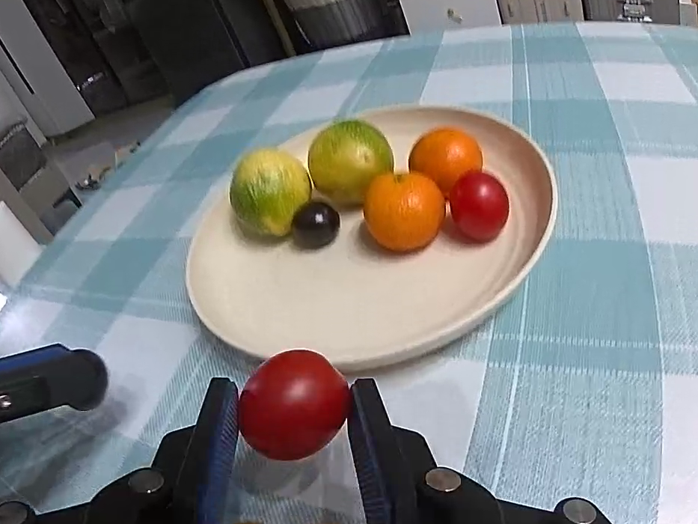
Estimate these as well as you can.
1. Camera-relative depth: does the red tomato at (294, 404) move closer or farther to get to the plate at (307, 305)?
farther
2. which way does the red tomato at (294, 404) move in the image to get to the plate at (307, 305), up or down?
up
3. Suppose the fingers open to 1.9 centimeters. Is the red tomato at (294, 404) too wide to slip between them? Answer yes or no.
yes
